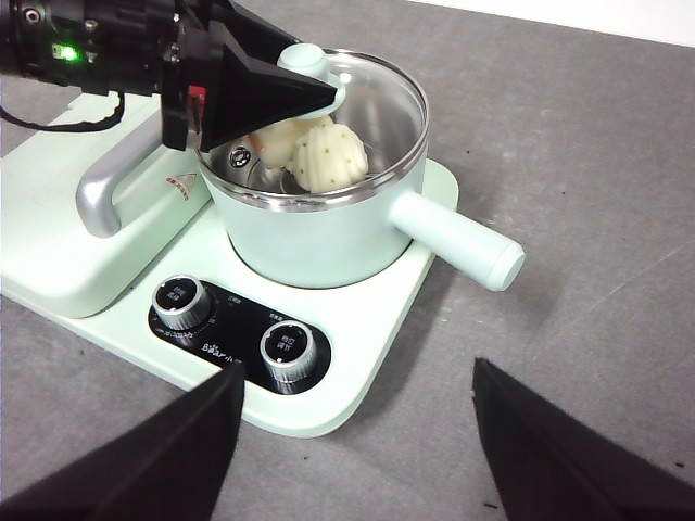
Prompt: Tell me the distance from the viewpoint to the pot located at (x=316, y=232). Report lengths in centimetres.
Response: It's 29.9 centimetres away.

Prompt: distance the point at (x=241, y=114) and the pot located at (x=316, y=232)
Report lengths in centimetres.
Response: Somewhere around 8.0 centimetres.

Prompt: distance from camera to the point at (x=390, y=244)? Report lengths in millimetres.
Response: Maybe 337 millimetres.

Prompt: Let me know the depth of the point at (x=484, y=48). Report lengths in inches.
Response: Depth: 25.1 inches.

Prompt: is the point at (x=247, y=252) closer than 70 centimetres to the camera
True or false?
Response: True.

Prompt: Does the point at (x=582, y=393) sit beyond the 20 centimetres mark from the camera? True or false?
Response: True.

